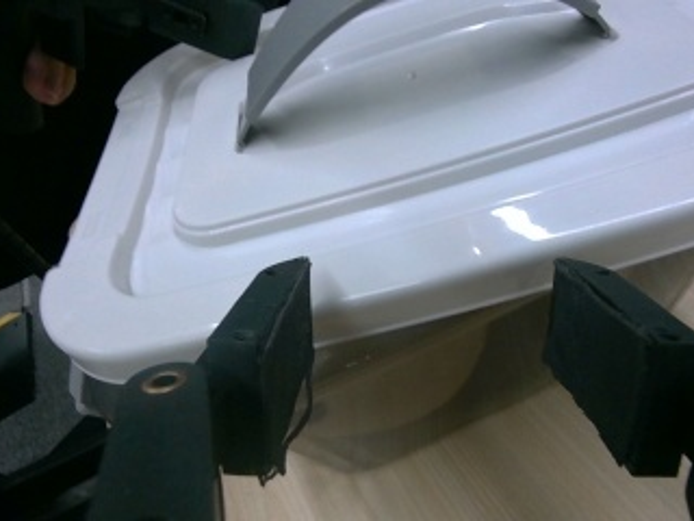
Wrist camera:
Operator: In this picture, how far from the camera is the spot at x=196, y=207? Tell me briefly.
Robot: From where the picture was taken, the spot at x=196, y=207 is about 171 mm away.
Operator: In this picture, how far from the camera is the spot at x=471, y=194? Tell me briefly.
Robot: From where the picture was taken, the spot at x=471, y=194 is about 136 mm away.
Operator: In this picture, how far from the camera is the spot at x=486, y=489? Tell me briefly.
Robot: From where the picture was taken, the spot at x=486, y=489 is about 200 mm away.
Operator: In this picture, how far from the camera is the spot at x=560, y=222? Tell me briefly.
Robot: From where the picture was taken, the spot at x=560, y=222 is about 107 mm away.
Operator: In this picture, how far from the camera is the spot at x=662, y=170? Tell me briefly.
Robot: From where the picture was taken, the spot at x=662, y=170 is about 110 mm away.
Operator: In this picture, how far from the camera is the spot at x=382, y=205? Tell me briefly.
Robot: From where the picture was taken, the spot at x=382, y=205 is about 146 mm away.
